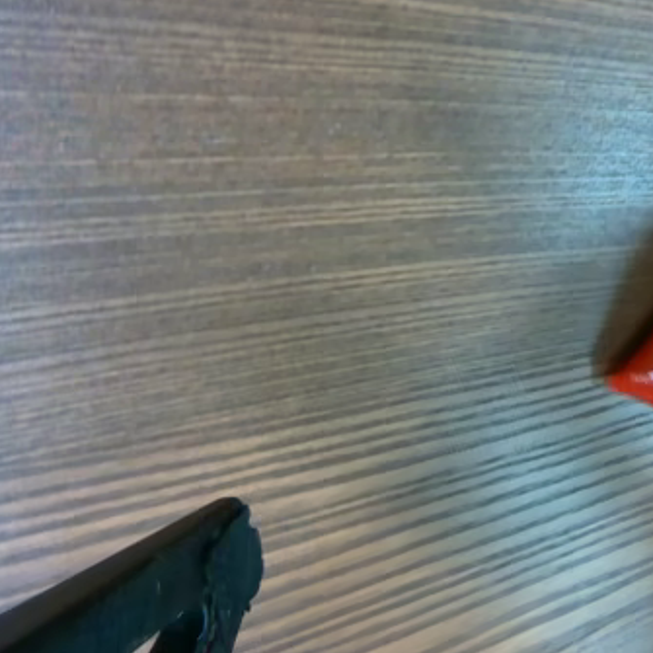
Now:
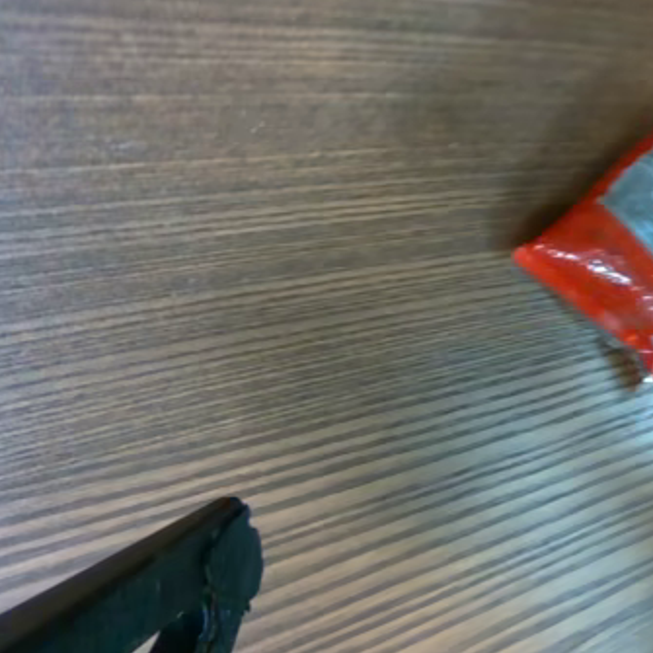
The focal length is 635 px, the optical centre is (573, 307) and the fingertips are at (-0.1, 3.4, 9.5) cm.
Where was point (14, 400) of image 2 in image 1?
[106, 370]
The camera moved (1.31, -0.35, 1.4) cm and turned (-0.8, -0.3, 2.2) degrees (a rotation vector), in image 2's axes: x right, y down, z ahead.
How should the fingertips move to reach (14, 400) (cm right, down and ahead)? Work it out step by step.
Match in image 1: (106, 370)
Lens distortion: small
Corrected for the turn = (106, 370) rotated by (0.8, 0.3, -2.2) degrees = (114, 379)
Shift in x = 114 - 14 = 100 px
Pixels from centre = 114 - 573 = -459 px
Depth = (focal length · move right - pixels from centre · move ahead) / shift = (635 · 1.31 - (-459) · 1.4) / 100 = (831.85 - (-642.6)) / 100 = 1474.45 / 100 = 14.7 cm
Right of the camera ≈ -13.1 cm
Down from the camera ≈ 2.2 cm
Offset = (right, down, depth) - fingertips = (-13.1, 2.2, 14.7) - (-0.1, 3.4, 9.5) = (-13.0, -1.2, 5.2) cm
Between the fingers? no
